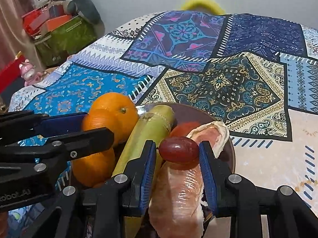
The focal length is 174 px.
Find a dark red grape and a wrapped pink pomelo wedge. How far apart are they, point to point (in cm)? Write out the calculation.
Dark red grape: pixel (178, 149), depth ≈ 11.5 cm
Wrapped pink pomelo wedge: pixel (180, 194), depth ≈ 11.5 cm
Offset in the image plane ≈ 3.6 cm
Depth offset = 11.5 − 11.5 = 0.0 cm
Straight-line distance = √(offset in the image plane² + depth offset²) = √(3.6² + 0.0²) = 3.6 cm
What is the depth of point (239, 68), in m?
0.280
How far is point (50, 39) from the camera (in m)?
1.044
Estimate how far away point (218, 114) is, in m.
0.246
